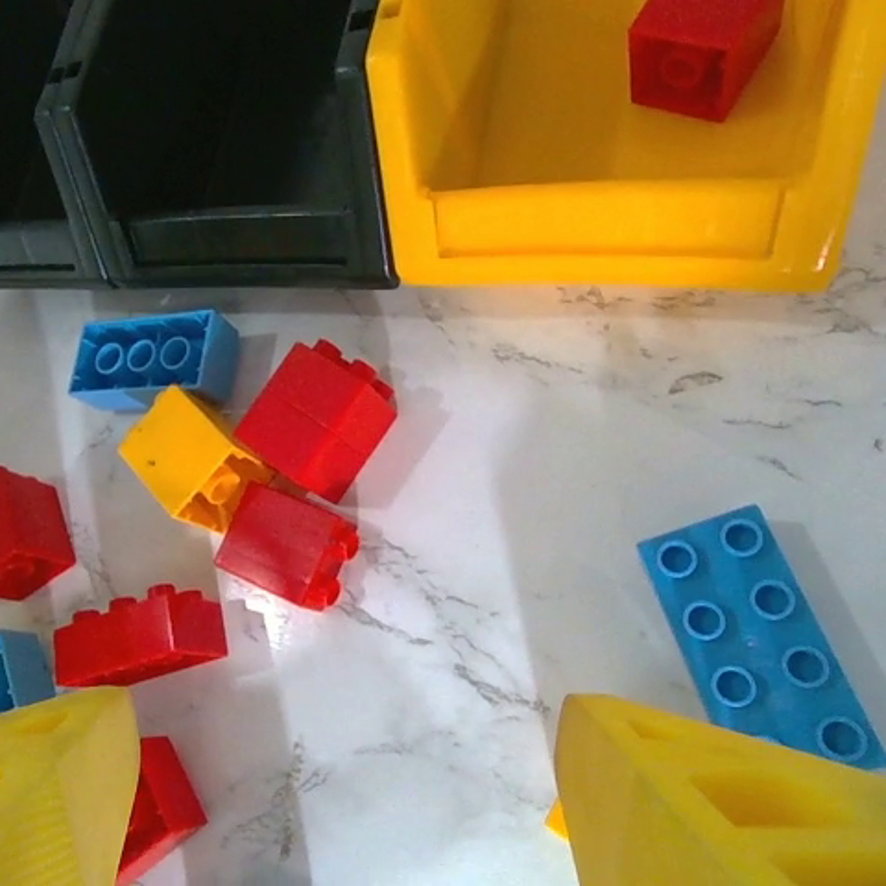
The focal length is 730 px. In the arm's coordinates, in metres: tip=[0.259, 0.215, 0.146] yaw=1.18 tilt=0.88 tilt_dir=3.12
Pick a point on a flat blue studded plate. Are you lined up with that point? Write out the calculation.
Flat blue studded plate: pixel (759, 637)
Where the gripper would land if it went straight down: (534, 731)
Offset right in the image ≈ 0.058 m
Offset up in the image ≈ 0.021 m
Image right, in the arm's axes = (cos(yaw), sin(yaw)) = (cos(1.18), sin(1.18)) = (0.381, 0.925)
Image up, in the arm's axes = (-sin(yaw), cos(yaw)) = (-0.925, 0.381)
Move = offset right × image right + offset up × image up = 0.058 × (0.381, 0.925) + 0.021 × (-0.925, 0.381) = (0.003, 0.062) m
Target = tip + move = (0.259, 0.215) + (0.003, 0.062) = (0.262, 0.277) m
Distance to move = √(0.003² + 0.062²) = 0.062 m
Lined up (within 0.02 m)? 0.062 ≥ 0.02, so no
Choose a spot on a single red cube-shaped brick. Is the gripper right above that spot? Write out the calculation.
Single red cube-shaped brick: pixel (698, 52)
Where the gripper would land if it went straight down: (534, 731)
Offset right in the image ≈ 0.071 m
Offset up in the image ≈ 0.188 m
Image right, in the arm's axes = (cos(yaw), sin(yaw)) = (cos(1.18), sin(1.18)) = (0.381, 0.925)
Image up, in the arm's axes = (-sin(yaw), cos(yaw)) = (-0.925, 0.381)
Move = offset right × image right + offset up × image up = 0.071 × (0.381, 0.925) + 0.188 × (-0.925, 0.381) = (-0.147, 0.137) m
Target = tip + move = (0.259, 0.215) + (-0.147, 0.137) = (0.112, 0.352) m
Distance to move = √((-0.147)² + 0.137²) = 0.201 m
Lined up (within 0.02 m)? 0.201 ≥ 0.02, so no
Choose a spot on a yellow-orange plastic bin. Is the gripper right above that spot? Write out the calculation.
Yellow-orange plastic bin: pixel (602, 229)
Where the gripper would land if it went straight down: (534, 731)
Offset right in the image ≈ 0.037 m
Offset up in the image ≈ 0.131 m
Image right, in the arm's axes = (cos(yaw), sin(yaw)) = (cos(1.18), sin(1.18)) = (0.381, 0.925)
Image up, in the arm's axes = (-sin(yaw), cos(yaw)) = (-0.925, 0.381)
Move = offset right × image right + offset up × image up = 0.037 × (0.381, 0.925) + 0.131 × (-0.925, 0.381) = (-0.107, 0.084) m
Target = tip + move = (0.259, 0.215) + (-0.107, 0.084) = (0.152, 0.299) m
Distance to move = √((-0.107)² + 0.084²) = 0.136 m
Lined up (within 0.02 m)? 0.136 ≥ 0.02, so no
